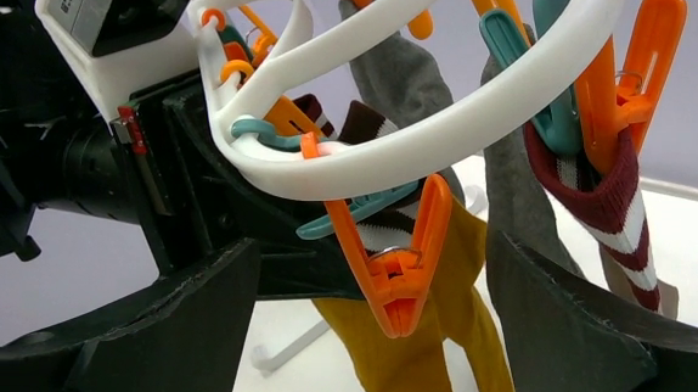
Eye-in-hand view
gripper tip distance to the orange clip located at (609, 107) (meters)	0.080
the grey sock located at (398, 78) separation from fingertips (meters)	0.135
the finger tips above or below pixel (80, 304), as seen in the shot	above
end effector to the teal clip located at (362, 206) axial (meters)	0.031
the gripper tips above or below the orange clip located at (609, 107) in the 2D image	below
